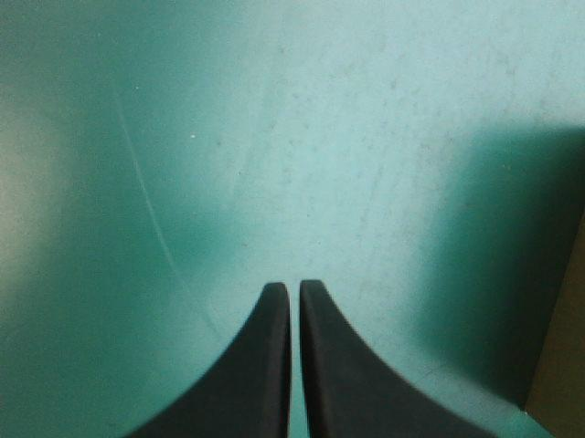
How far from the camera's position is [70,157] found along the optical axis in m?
0.194

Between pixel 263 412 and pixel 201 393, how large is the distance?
0.012 metres

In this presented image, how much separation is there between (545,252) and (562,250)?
0.044 feet

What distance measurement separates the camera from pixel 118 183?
7.86 inches

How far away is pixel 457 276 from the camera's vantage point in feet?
0.828

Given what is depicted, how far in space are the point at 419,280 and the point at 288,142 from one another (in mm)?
104

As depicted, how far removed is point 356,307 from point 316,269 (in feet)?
0.101

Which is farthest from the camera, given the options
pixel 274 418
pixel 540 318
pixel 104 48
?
pixel 540 318

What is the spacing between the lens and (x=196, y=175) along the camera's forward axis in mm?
209

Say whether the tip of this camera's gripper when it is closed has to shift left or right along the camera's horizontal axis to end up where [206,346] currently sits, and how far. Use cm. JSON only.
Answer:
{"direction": "left", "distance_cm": 4.1}

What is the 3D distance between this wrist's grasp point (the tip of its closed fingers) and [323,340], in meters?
0.035

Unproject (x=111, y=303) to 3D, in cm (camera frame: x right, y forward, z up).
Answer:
(-7.9, 20.1, -4.7)

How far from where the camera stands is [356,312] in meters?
0.236

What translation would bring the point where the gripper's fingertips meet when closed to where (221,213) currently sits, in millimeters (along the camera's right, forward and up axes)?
(-33, 93, 24)

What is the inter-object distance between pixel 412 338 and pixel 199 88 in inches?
6.73

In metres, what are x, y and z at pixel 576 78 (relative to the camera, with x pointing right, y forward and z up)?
(0.169, 0.268, 0.069)

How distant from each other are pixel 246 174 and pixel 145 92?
5.8 centimetres

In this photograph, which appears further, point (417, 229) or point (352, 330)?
point (417, 229)

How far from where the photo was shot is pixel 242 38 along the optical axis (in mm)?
212

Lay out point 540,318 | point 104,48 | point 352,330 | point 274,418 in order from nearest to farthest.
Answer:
point 274,418 → point 352,330 → point 104,48 → point 540,318

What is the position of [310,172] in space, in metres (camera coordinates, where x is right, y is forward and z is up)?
(0.011, 0.224, 0.012)

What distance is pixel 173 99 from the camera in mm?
204

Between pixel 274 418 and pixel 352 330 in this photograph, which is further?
pixel 352 330

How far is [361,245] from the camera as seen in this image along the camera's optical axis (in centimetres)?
23.5

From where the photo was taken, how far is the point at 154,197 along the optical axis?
204mm

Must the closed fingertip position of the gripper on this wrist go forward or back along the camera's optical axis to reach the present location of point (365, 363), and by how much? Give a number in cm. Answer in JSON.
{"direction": "back", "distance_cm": 4.2}
